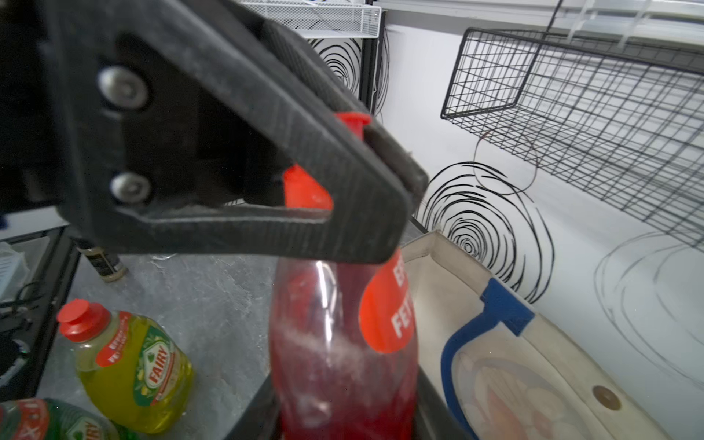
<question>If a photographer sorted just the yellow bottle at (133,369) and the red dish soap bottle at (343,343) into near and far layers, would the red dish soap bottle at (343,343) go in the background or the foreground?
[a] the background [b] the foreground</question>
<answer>b</answer>
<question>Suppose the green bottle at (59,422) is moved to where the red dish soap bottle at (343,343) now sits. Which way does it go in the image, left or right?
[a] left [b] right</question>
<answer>b</answer>
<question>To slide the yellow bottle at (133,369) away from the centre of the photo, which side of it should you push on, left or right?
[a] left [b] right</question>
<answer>b</answer>
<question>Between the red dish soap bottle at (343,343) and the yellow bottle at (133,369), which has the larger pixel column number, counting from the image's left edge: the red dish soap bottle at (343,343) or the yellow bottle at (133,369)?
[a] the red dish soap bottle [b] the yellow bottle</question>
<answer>a</answer>
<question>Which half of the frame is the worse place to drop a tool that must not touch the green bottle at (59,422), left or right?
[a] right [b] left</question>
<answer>b</answer>
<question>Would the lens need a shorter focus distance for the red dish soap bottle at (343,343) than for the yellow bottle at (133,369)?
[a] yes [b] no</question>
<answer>a</answer>
